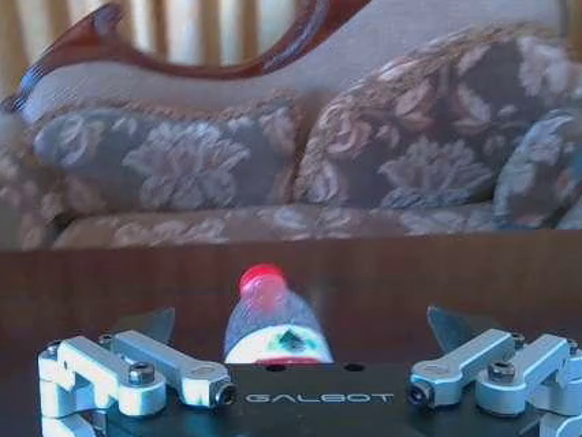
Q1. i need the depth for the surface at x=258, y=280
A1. Roughly 37.9 centimeters from the viewpoint.

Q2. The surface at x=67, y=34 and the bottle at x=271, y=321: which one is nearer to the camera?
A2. The bottle at x=271, y=321, I think.

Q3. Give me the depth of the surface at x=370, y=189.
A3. The surface at x=370, y=189 sits about 141.6 centimeters away.

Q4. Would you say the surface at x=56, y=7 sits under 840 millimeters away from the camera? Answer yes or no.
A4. no

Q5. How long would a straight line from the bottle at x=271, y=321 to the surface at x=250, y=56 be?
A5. That's roughly 193.1 centimeters.

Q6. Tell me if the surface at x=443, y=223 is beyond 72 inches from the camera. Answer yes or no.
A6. no

